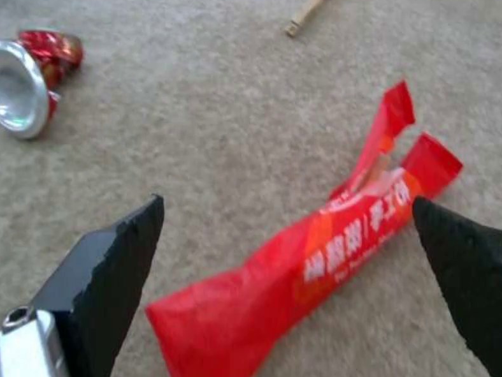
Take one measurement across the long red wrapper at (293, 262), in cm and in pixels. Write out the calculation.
Real span ≈ 24.3 cm
Edges: (170, 373), (433, 138)
Apparent span = √((433 - 170)² + (373 - 138)²) = 353 px
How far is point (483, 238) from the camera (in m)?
0.09
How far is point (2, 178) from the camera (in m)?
0.24
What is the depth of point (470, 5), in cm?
55.3
